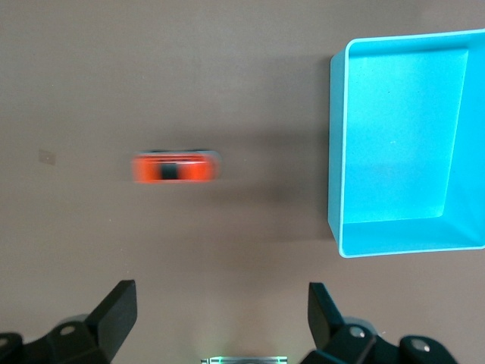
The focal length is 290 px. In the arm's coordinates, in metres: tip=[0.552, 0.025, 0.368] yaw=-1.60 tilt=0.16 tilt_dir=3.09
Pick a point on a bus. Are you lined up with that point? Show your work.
Bus: pixel (175, 168)
Spot straight below the gripper: (237, 158)
Offset right in the picture ≈ -0.105 m
Offset up in the picture ≈ -0.010 m
Picture right, in the arm's axes = (cos(yaw), sin(yaw)) = (cos(-1.60), sin(-1.60)) = (-0.029, -1.000)
Picture up, in the arm's axes = (-sin(yaw), cos(yaw)) = (1.000, -0.029)
Move = offset right · picture right + offset up · picture up = -0.105 · (-0.029, -1.000) + (-0.010) · (1.000, -0.029) = (-0.007, 0.105) m
Goal = tip + move = (0.552, 0.025) + (-0.007, 0.105) = (0.545, 0.130) m
Length of the move = √((-0.007)² + 0.105²) = 0.105 m
Lined up (within 0.02 m)? 0.105 ≥ 0.02, so no
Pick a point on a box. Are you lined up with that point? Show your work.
Box: pixel (408, 238)
Spot straight below the gripper: (237, 158)
Offset right in the picture ≈ 0.289 m
Offset up in the picture ≈ -0.125 m
Picture right, in the arm's axes = (cos(yaw), sin(yaw)) = (cos(-1.60), sin(-1.60)) = (-0.029, -1.000)
Picture up, in the arm's axes = (-sin(yaw), cos(yaw)) = (1.000, -0.029)
Move = offset right · picture right + offset up · picture up = 0.289 · (-0.029, -1.000) + (-0.125) · (1.000, -0.029) = (-0.133, -0.285) m
Goal = tip + move = (0.552, 0.025) + (-0.133, -0.285) = (0.419, -0.260) m
Length of the move = √((-0.133)² + (-0.285)²) = 0.315 m
Lined up (within 0.02 m)? 0.315 ≥ 0.02, so no
